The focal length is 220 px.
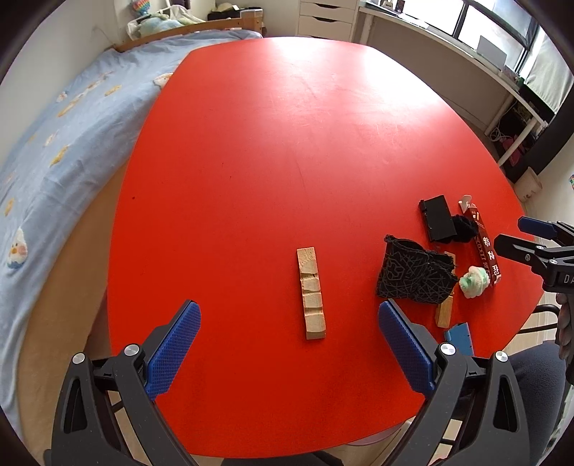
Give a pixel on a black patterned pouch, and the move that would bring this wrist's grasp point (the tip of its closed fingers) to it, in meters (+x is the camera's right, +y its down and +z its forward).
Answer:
(413, 275), offset (0.074, -0.015, -0.014)

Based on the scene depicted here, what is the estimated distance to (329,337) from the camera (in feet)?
0.418

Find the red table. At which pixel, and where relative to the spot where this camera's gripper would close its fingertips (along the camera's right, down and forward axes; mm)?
[273,151], offset (-15, -119, 60)

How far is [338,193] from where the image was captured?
0.570 feet

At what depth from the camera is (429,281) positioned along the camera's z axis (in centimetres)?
11.6

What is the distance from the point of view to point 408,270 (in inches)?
4.57

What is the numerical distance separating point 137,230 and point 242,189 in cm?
9.5

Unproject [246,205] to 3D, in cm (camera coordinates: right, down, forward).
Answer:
(-3.2, -2.8, 16.4)

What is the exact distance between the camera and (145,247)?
14.5cm

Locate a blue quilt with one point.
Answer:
(61, 151)

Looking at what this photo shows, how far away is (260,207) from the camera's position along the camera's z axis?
164mm

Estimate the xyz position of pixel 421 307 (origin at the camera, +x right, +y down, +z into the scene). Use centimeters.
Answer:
(9.7, 4.7, 13.7)

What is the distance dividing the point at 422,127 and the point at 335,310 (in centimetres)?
27.8

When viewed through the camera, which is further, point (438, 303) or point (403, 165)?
point (403, 165)

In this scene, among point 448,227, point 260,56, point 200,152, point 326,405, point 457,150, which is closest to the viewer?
point 326,405

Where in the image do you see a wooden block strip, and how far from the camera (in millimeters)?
(310, 292), 135 millimeters

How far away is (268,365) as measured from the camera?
0.118m

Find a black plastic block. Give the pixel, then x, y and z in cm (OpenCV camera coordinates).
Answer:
(437, 218), at (12.6, -2.1, 15.8)

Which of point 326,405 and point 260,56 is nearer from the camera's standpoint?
point 326,405

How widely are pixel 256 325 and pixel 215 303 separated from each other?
0.030m

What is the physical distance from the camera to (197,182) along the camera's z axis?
0.562ft

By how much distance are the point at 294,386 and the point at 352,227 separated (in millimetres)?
118

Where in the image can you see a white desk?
(443,40)
